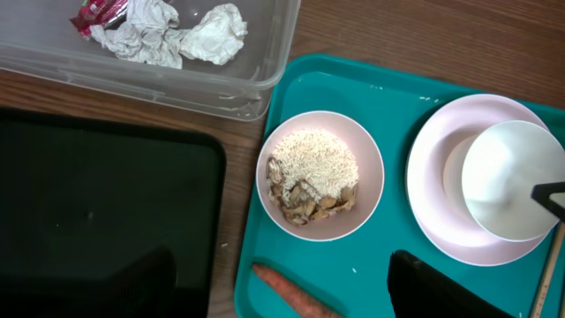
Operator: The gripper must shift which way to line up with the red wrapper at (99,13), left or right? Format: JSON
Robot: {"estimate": "left"}
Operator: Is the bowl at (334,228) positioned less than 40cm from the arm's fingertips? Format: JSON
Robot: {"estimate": true}
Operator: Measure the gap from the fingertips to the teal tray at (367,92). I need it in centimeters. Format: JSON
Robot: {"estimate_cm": 27}
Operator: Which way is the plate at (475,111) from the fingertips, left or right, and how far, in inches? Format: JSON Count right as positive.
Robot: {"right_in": 9}
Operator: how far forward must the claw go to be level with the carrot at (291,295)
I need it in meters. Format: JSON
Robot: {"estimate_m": 0.13}
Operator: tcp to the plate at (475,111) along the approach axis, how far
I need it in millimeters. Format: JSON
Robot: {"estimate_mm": 246}
